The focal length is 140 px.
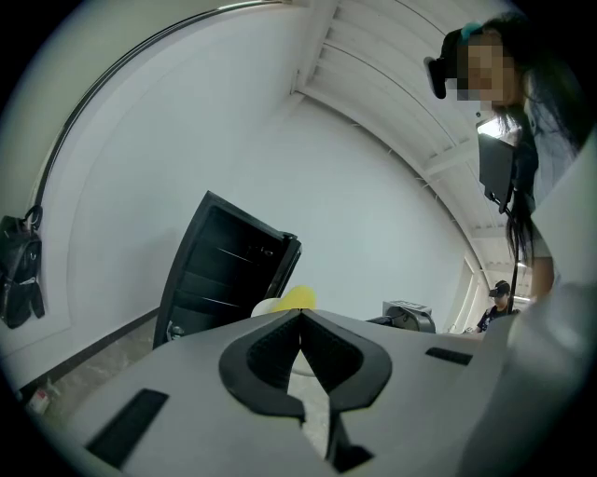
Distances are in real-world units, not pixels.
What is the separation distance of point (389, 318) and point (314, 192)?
49.24 inches

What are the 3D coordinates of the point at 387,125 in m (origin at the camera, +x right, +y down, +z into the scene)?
(1.152, -1.491, 1.362)

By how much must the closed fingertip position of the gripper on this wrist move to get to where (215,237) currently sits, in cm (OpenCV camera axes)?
(-45.1, -6.4, 57.9)

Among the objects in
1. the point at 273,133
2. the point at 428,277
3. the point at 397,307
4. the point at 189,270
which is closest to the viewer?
the point at 397,307

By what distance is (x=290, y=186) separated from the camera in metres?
1.24

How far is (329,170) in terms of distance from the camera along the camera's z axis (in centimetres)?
133.7

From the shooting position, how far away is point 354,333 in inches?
2.59

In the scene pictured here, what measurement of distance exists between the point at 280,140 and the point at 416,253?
2.13m

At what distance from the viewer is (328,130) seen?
1382mm

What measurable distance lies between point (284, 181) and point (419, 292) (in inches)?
86.17

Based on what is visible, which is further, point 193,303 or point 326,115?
point 326,115

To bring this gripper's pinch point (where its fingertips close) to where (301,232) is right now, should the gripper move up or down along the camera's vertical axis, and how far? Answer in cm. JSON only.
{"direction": "up", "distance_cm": 11.3}

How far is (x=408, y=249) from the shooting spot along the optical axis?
150.9 centimetres

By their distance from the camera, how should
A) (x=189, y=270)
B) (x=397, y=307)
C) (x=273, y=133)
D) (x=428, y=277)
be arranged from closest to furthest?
(x=397, y=307), (x=189, y=270), (x=273, y=133), (x=428, y=277)

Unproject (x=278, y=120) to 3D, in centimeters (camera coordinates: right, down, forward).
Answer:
(-22.4, -128.7, 125.5)

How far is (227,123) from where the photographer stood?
0.74m

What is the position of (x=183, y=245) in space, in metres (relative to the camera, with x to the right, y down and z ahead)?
(-0.377, 0.021, 0.385)

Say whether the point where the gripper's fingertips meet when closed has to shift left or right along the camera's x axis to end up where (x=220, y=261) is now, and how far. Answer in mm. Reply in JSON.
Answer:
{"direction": "left", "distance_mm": 441}

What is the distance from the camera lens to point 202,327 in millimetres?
683

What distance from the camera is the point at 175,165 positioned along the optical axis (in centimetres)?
54.9

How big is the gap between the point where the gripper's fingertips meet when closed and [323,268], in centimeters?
118.9

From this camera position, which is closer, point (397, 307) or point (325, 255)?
point (397, 307)

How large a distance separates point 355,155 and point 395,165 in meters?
0.66

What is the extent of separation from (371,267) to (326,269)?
1.728 feet

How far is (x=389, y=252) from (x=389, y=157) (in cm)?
127.9

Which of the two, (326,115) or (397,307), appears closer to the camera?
(397,307)

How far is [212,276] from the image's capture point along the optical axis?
69.7cm
